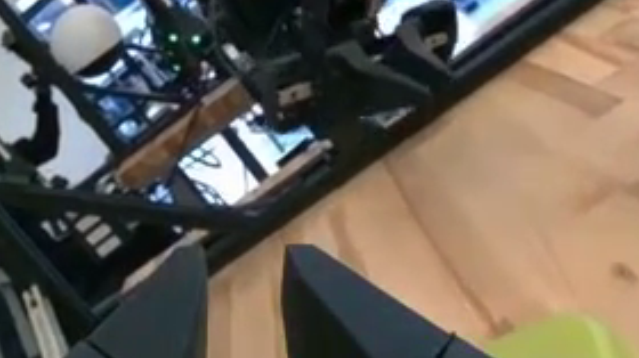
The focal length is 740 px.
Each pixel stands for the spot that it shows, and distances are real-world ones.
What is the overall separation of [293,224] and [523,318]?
1.226ft

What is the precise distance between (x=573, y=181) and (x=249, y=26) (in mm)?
262

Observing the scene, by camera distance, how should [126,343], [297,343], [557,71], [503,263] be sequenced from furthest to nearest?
[557,71]
[503,263]
[297,343]
[126,343]

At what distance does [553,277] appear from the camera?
451mm

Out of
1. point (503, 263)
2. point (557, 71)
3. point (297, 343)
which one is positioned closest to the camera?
point (297, 343)

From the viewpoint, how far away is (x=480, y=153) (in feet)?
2.132

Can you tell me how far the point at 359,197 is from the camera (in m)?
0.735

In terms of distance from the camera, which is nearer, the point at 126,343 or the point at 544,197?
the point at 126,343

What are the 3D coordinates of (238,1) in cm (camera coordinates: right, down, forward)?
(-6.6, -14.1, 58.2)

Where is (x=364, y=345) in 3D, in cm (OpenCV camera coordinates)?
(0.4, 1.7, 7.7)

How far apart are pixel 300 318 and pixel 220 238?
722 mm

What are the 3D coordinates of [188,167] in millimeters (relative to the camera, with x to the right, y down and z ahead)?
(-361, -31, 1987)

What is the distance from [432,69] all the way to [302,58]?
0.322ft

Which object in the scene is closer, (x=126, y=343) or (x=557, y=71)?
(x=126, y=343)

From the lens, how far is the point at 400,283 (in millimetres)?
548

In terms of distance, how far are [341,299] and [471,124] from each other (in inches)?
25.25

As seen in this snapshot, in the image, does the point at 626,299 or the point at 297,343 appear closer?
the point at 297,343

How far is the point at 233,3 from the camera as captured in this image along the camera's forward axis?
58.3 centimetres

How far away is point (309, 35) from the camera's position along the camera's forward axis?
576mm

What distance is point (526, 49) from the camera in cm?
76.8

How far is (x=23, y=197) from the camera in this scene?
78.7 centimetres

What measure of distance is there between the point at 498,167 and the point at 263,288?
23.2 cm

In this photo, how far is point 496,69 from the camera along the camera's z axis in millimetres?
771
